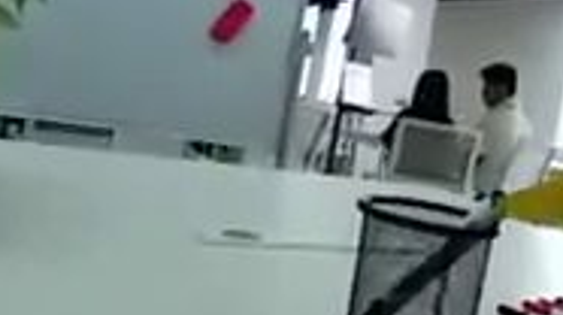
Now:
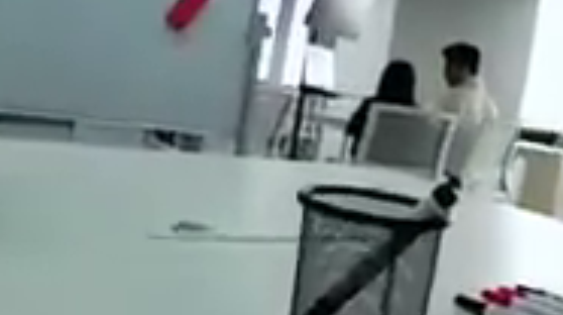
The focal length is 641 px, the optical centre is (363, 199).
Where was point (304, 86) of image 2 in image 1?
[341, 102]
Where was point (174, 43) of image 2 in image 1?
[217, 57]
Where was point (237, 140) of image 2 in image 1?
[277, 154]
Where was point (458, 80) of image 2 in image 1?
[496, 100]
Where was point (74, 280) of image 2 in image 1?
[132, 280]
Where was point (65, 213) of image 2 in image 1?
[117, 218]
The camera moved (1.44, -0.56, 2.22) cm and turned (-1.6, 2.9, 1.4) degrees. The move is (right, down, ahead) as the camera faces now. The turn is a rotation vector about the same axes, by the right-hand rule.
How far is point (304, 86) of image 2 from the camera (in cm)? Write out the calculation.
Match in image 1: (341, 102)
Lens distortion: small
Without the rotation = (341, 102) rotated by (1.6, -2.9, -1.4) degrees = (306, 84)
Disparity in x = 306 − 304 = 2 px, too small to triangulate
Estimated depth ≈ 388.7 cm
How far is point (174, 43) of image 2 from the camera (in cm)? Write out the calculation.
Match in image 1: (217, 57)
Lens distortion: too large to triangulate
Estimated depth ≈ 139.4 cm
